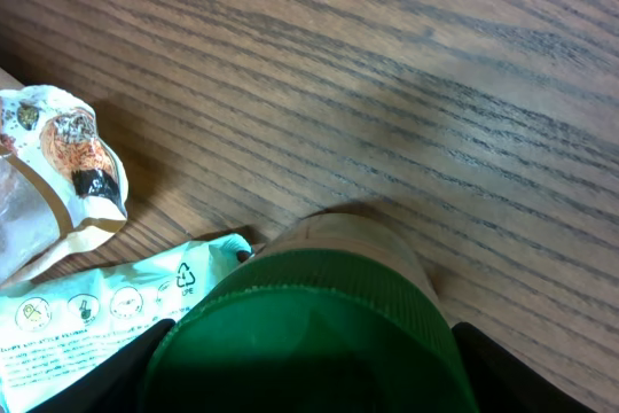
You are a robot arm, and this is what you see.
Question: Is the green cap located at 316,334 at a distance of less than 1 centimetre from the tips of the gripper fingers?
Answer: no

